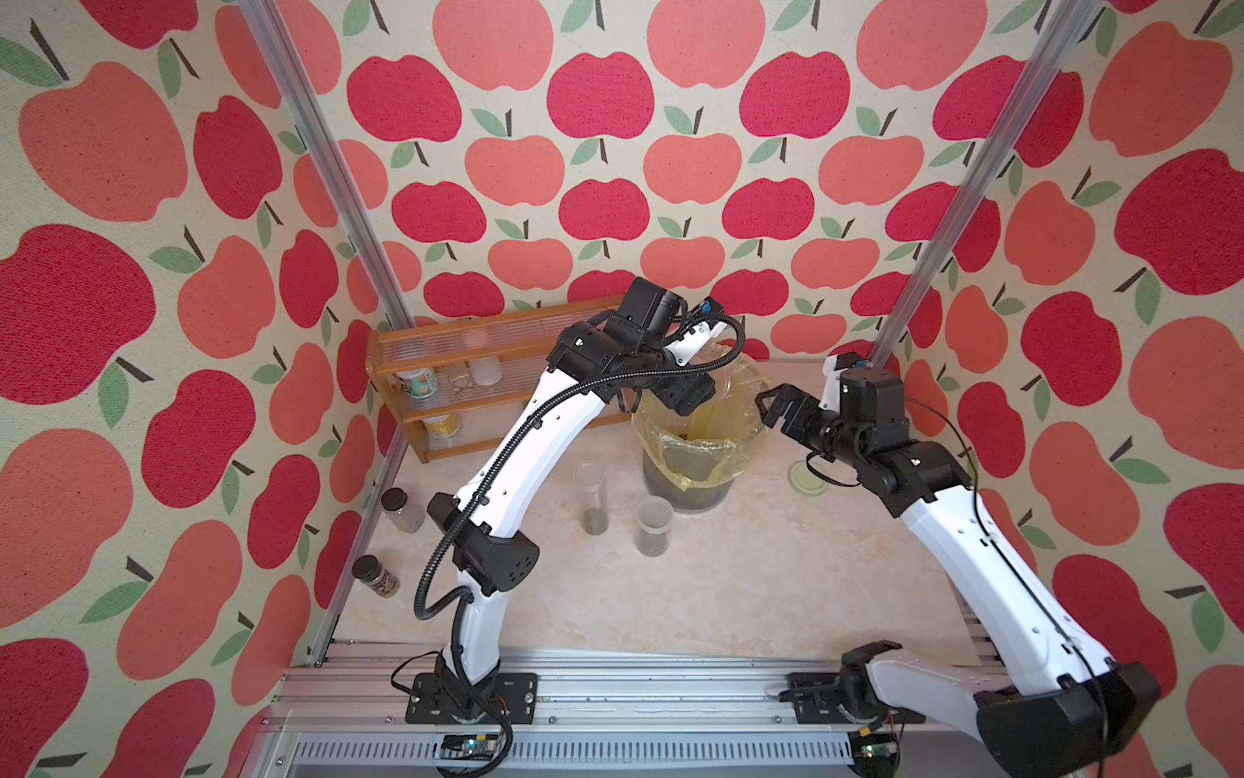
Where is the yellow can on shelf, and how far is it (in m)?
(442, 430), 1.044 m
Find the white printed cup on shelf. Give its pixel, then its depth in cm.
(419, 384), 93.0 cm
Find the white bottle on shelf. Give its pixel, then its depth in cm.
(485, 368), 96.7 cm
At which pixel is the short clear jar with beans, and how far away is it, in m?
(654, 527), 0.827 m
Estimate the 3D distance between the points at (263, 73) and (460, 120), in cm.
29.2
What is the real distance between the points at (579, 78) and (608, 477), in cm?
74.1
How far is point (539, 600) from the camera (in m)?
0.85
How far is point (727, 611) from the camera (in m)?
0.84
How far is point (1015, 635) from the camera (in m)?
0.42
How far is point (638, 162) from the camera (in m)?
0.90
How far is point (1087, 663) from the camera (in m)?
0.39
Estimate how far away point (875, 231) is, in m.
1.00
